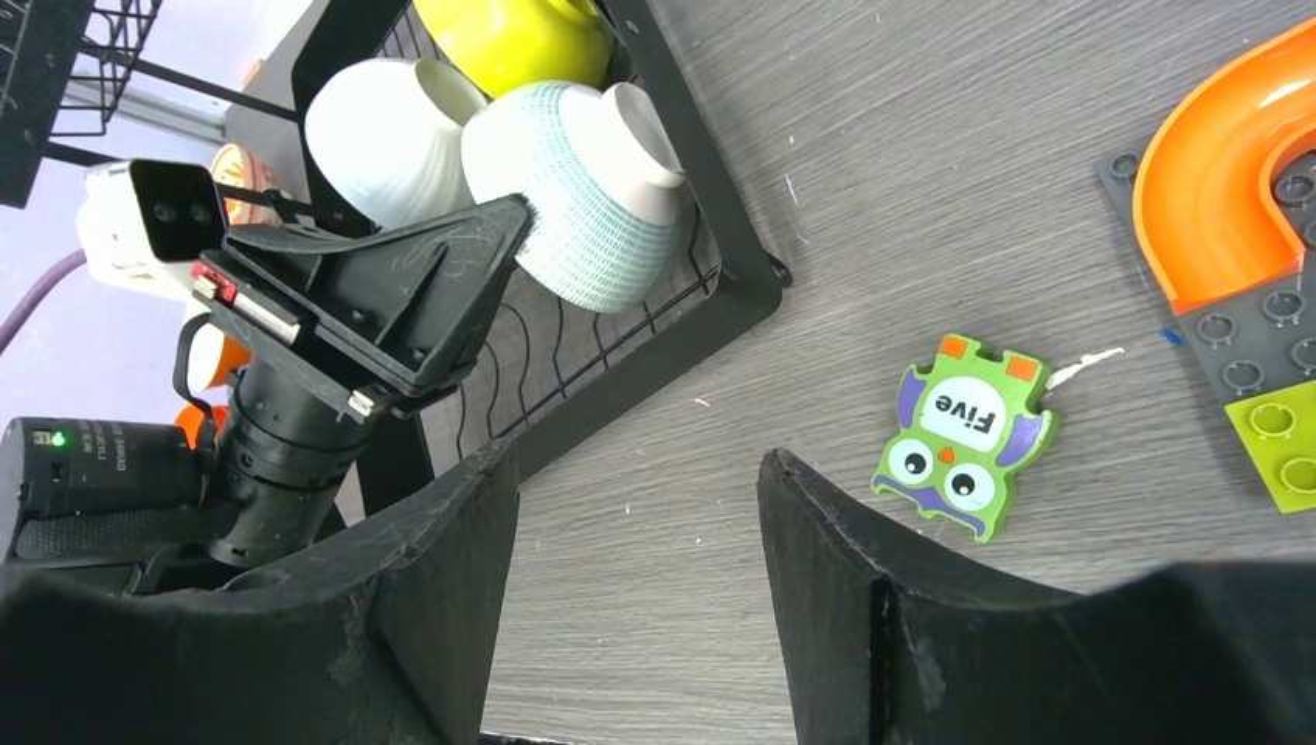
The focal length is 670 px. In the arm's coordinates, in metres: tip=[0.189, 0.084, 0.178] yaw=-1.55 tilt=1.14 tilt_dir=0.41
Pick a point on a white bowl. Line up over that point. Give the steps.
White bowl: pixel (564, 143)
Spot straight below the gripper: (892, 462)
Error right in the image ~ -0.087 m
Error up in the image ~ 0.125 m
Image right, in the arm's axes = (cos(yaw), sin(yaw)) = (cos(-1.55), sin(-1.55)) = (0.021, -1.000)
Image up, in the arm's axes = (-sin(yaw), cos(yaw)) = (1.000, 0.021)
Move = error right * image right + error up * image up = -0.087 * (0.021, -1.000) + 0.125 * (1.000, 0.021) = (0.123, 0.090) m
Goal = tip + move = (0.189, 0.084) + (0.123, 0.090) = (0.312, 0.174) m
Length of the move = sqrt(0.123**2 + 0.090**2) = 0.152 m
Lined up already (within 0.02 m)? 0.152 >= 0.02, so no
